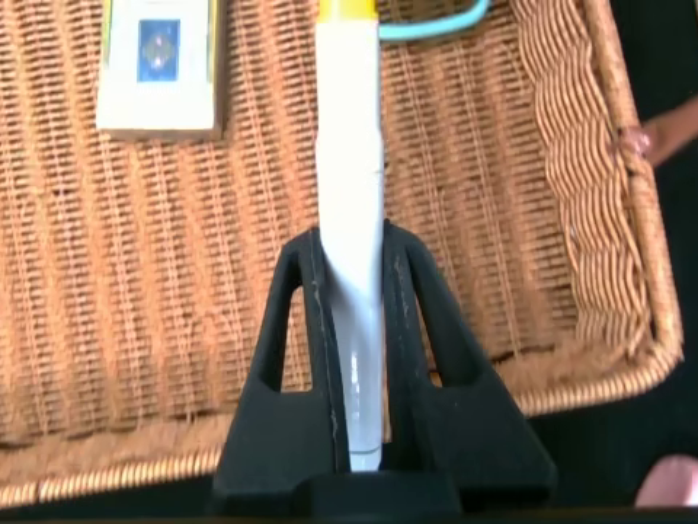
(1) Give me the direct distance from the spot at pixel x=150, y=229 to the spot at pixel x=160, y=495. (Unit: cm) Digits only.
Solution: 14.6
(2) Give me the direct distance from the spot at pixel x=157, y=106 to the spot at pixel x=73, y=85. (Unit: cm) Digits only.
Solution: 6.2
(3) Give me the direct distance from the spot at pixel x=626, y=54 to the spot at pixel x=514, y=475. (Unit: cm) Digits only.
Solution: 28.2
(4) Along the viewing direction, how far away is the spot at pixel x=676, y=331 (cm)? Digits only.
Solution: 19.8
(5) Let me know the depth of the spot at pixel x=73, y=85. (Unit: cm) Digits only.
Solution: 25.1
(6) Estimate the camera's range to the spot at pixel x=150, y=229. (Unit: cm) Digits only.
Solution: 25.1
